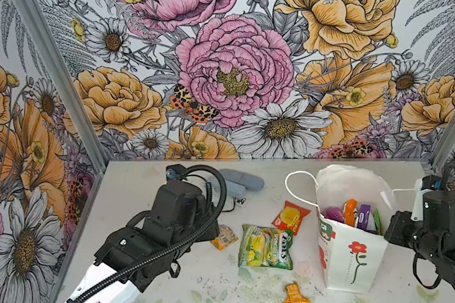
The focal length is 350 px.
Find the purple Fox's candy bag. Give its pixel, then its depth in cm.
(362, 215), 85.7 cm
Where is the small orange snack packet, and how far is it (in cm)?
(295, 301), 90.0 cm
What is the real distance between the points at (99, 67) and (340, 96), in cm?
70.6
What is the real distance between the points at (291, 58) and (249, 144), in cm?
33.2
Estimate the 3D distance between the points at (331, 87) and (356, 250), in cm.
51.7
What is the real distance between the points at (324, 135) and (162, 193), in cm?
79.5
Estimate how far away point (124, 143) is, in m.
1.204
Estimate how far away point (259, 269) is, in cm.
96.7
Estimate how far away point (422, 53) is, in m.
0.979
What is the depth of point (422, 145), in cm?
124.5
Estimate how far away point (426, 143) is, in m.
1.236
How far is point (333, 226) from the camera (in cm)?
76.6
